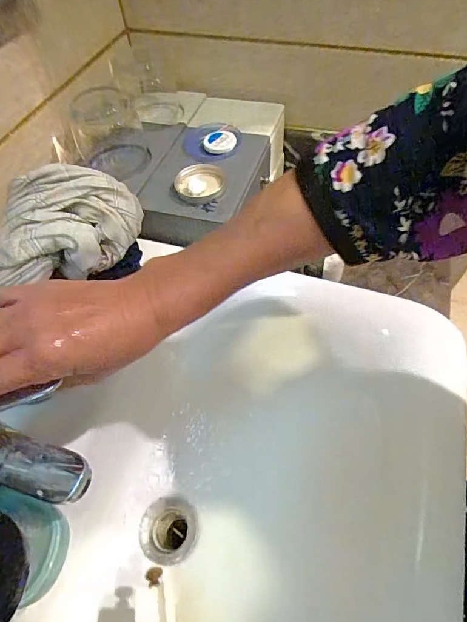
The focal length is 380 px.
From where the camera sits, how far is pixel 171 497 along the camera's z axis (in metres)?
0.43

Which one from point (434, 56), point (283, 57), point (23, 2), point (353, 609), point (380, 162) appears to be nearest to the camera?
point (380, 162)

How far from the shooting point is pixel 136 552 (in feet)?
1.30

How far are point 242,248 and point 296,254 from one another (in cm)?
3.5

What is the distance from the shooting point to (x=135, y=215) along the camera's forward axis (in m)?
0.37

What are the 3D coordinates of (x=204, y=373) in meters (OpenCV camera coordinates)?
(-0.034, 0.073, 0.450)

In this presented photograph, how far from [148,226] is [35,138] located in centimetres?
16.3

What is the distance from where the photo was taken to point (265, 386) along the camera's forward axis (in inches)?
16.84

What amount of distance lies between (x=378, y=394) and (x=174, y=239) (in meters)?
0.28

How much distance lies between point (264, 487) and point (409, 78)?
0.52 meters

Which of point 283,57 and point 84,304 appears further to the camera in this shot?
point 283,57

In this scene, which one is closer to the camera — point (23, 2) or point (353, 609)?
point (353, 609)

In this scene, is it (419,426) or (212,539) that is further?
(212,539)

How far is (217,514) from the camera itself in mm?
403

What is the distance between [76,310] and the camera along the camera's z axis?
9.04 inches

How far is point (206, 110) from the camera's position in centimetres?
54.2

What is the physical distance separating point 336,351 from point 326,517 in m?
0.16

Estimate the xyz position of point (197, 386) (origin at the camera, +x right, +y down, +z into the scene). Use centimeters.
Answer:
(-4.2, 8.8, 45.2)

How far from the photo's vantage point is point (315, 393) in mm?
408

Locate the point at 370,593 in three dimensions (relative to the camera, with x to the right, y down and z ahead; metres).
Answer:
(0.112, 0.231, 0.321)

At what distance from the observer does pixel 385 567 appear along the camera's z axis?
1.074ft

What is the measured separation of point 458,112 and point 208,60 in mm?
474

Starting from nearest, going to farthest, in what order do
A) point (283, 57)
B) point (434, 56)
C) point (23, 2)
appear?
point (23, 2) → point (434, 56) → point (283, 57)
